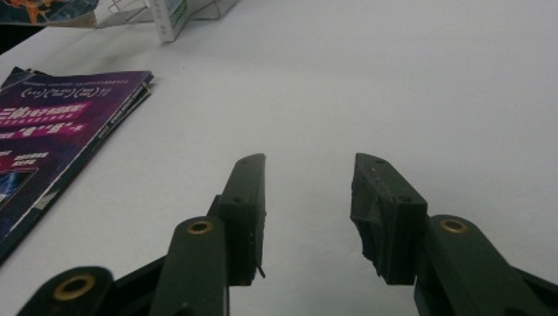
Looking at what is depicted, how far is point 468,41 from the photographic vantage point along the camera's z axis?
0.698 feet

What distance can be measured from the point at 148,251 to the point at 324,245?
9.5 centimetres

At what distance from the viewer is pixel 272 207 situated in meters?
0.16

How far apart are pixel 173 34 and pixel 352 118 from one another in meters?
0.24

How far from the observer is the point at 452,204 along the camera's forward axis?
0.459ft

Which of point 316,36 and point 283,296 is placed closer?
point 283,296

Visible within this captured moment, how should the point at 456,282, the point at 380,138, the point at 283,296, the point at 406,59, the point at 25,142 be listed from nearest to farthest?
1. the point at 456,282
2. the point at 283,296
3. the point at 380,138
4. the point at 406,59
5. the point at 25,142

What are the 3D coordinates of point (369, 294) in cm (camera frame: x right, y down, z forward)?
(3.8, 5.7, 12.3)

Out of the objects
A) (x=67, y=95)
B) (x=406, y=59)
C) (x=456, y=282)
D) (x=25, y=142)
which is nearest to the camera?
(x=456, y=282)

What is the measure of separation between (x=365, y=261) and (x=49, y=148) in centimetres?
24.2

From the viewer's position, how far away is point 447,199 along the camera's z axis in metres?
0.14

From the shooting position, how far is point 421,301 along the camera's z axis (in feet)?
0.23

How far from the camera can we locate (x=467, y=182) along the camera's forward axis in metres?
0.15

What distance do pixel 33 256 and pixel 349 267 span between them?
0.18 metres

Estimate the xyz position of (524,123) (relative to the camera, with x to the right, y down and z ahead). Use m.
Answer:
(0.134, -0.019, 0.159)

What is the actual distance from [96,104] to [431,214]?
26.7cm

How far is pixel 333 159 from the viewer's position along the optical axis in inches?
6.86

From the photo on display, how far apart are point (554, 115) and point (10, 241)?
0.32 metres

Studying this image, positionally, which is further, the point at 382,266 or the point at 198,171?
the point at 198,171

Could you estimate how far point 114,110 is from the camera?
244mm

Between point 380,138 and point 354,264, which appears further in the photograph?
point 380,138

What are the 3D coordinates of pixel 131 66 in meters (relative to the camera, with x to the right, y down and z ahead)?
(-0.157, -0.098, 0.316)

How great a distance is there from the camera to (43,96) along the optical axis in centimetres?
28.9
